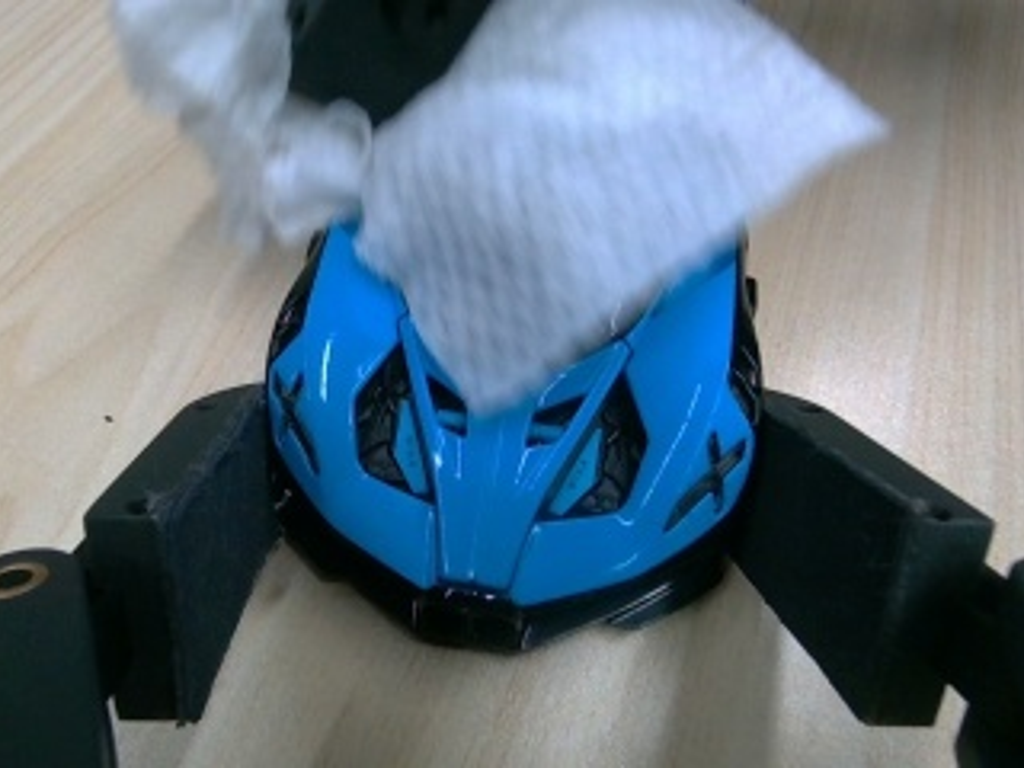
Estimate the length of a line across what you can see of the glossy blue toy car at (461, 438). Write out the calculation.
Real size ≈ 5.6 cm
Edge pixels: (273, 428), (749, 455)
Apparent size = sqrt((749 - 273)^2 + (455 - 428)^2) = 477 px
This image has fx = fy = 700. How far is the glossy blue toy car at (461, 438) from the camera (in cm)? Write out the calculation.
Distance = focal length * real size / apparent size = 700 * 5.6 / 477 = 8.2 cm
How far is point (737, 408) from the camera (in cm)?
7.9
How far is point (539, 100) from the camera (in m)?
0.089
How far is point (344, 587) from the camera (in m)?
0.103
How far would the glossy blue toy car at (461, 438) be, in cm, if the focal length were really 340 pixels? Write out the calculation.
Distance = focal length * real size / apparent size = 340 * 5.6 / 477 = 4.0 cm
